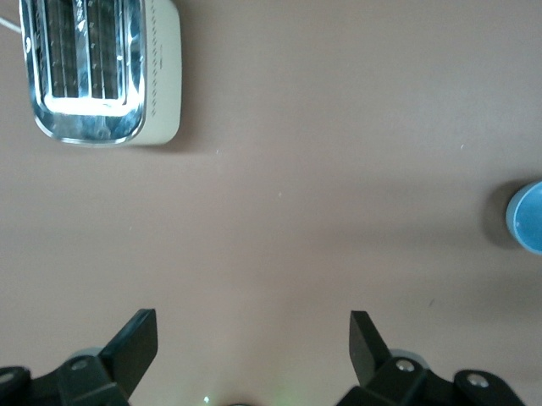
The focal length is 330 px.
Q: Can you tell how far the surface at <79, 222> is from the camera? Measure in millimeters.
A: From the viewpoint of this photo, the surface at <79, 222> is 634 mm away.
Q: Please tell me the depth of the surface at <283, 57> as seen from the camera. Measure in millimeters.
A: The surface at <283, 57> is at a depth of 572 mm.
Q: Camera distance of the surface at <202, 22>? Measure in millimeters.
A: In camera coordinates, the surface at <202, 22> has a depth of 563 mm.
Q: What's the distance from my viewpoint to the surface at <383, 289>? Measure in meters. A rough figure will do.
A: The distance from the camera to the surface at <383, 289> is 0.65 m.
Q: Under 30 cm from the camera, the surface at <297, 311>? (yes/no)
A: no
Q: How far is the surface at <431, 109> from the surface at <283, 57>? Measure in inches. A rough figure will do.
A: The segment joining the surface at <431, 109> and the surface at <283, 57> has a length of 11 in.
